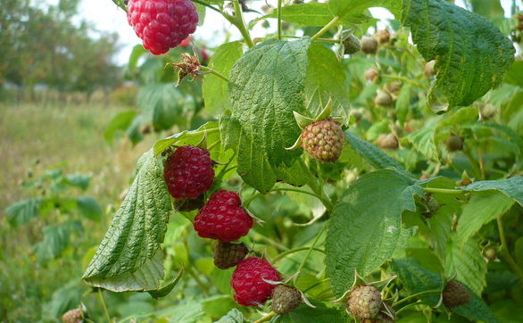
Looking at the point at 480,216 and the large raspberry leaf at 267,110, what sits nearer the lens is the large raspberry leaf at 267,110.
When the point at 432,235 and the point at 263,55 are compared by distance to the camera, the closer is the point at 263,55.
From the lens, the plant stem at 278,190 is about 333 mm away.
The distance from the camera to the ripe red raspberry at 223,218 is 303 mm.
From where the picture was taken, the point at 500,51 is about 282 mm away.
